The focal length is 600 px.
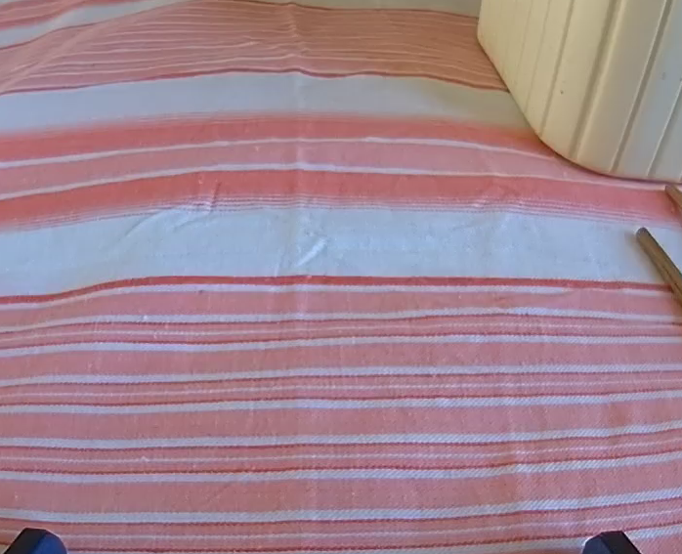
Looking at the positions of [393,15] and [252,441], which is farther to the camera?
[393,15]

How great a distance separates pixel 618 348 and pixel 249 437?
92 mm

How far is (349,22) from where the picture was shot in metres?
0.262

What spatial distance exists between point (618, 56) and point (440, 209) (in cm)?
7.5

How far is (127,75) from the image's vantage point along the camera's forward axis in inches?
8.88

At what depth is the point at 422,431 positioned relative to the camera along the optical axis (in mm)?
122

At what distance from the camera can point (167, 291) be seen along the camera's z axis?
0.147 meters

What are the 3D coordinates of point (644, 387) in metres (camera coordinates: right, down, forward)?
(0.074, 0.024, 0.131)

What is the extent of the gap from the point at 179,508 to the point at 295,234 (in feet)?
0.261

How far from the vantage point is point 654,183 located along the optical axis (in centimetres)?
19.1

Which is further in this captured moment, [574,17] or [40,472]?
[574,17]

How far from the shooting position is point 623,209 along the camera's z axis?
6.98 inches

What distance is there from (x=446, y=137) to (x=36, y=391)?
0.147m

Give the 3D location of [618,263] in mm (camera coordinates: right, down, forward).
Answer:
(79, -6, 160)

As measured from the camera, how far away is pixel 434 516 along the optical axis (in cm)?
10.9

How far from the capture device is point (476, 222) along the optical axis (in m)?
0.167

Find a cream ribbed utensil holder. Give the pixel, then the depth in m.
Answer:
(670, 15), 0.147 m

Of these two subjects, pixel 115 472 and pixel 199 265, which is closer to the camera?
pixel 115 472
